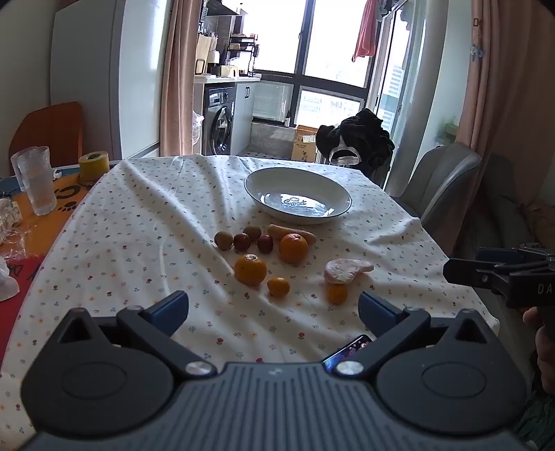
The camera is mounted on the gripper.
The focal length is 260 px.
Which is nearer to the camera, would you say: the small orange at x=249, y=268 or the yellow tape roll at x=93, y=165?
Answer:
the small orange
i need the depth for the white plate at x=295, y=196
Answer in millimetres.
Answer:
536 millimetres
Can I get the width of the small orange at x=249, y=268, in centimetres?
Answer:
4.0 centimetres
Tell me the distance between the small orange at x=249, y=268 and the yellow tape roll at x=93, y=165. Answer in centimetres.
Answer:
48.4 centimetres
